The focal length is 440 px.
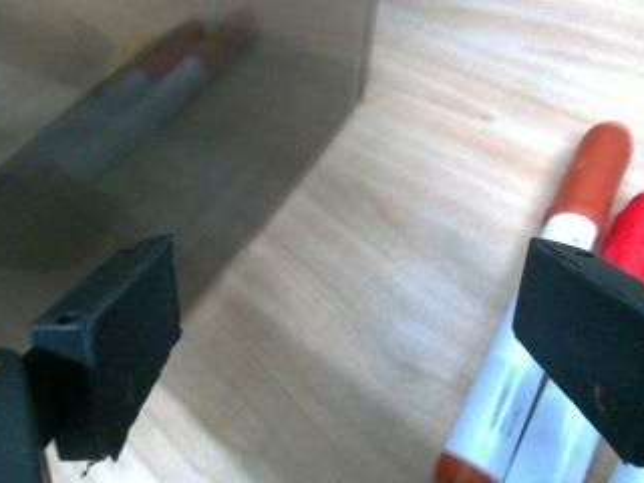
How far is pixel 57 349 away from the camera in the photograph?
5.9cm

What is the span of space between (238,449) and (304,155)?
0.11m

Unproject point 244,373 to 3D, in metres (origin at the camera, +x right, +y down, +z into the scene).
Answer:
(-0.025, 0.042, 0.137)

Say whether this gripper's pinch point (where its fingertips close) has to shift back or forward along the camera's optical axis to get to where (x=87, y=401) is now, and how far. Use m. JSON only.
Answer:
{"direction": "back", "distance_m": 0.051}

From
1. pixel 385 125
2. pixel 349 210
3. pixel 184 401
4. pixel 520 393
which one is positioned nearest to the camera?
pixel 520 393

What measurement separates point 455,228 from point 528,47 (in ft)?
0.34

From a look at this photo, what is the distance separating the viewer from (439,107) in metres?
0.19

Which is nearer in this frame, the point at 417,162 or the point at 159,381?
the point at 159,381

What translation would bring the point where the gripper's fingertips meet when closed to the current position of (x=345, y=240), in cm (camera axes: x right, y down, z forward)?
(0.4, -0.7, 4.6)

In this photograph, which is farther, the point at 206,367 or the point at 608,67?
the point at 608,67

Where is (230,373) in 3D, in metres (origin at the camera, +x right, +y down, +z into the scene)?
(-0.029, 0.042, 0.138)

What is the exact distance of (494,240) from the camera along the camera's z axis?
0.15 m

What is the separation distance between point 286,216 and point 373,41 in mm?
107

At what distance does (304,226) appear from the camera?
6.41 inches

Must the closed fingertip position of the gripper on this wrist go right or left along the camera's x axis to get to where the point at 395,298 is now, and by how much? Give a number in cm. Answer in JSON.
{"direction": "right", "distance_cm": 2.0}

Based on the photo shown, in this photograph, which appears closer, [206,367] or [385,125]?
[206,367]

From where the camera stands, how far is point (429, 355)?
135 millimetres

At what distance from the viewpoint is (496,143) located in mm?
174

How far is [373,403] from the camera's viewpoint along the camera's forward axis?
129mm

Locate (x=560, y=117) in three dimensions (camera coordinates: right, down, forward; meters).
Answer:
(0.095, -0.049, 0.178)

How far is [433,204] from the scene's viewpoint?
0.533ft

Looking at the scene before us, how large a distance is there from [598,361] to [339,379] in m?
0.08

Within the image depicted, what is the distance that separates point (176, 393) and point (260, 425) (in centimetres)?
2.9

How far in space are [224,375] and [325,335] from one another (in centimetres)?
3.4

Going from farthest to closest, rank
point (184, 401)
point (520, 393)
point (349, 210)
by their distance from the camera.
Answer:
1. point (349, 210)
2. point (184, 401)
3. point (520, 393)

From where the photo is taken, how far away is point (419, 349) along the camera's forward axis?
0.14m

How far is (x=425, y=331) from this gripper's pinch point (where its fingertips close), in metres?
0.04
